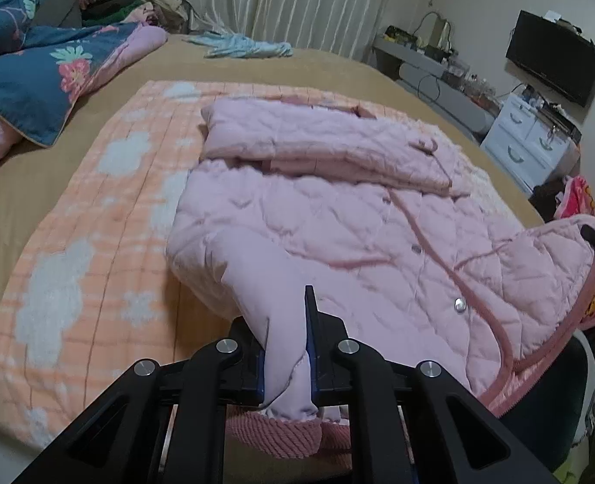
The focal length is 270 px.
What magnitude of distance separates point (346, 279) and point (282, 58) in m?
1.21

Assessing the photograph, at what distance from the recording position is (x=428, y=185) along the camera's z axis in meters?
0.42

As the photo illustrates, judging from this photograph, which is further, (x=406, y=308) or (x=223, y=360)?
(x=406, y=308)

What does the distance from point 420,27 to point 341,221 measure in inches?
128.00

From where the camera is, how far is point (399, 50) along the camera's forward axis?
6.492 feet

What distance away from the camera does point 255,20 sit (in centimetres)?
191.8

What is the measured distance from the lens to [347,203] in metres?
0.34

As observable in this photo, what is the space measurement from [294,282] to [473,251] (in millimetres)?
351

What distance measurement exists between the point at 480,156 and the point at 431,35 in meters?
2.59

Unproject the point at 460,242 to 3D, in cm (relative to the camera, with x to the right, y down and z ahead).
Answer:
(24.8, 0.4, 35.0)

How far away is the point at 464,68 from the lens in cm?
162.8

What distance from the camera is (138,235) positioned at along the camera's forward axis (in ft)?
0.85

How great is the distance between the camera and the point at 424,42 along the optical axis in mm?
2023

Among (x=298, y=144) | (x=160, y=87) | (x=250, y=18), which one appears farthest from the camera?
(x=250, y=18)

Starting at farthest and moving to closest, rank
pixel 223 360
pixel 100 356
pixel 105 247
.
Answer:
pixel 105 247 > pixel 100 356 > pixel 223 360

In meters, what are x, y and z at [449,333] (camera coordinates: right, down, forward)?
(0.154, 0.094, 0.228)

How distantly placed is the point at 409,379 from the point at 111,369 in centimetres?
21.8

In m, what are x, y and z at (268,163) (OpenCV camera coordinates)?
(-0.039, -0.107, 0.352)

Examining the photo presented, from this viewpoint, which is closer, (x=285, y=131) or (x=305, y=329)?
(x=305, y=329)

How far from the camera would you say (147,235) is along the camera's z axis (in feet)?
0.86

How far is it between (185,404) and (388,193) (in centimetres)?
40.1

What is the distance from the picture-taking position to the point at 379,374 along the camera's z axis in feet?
0.22

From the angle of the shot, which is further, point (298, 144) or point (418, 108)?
point (418, 108)
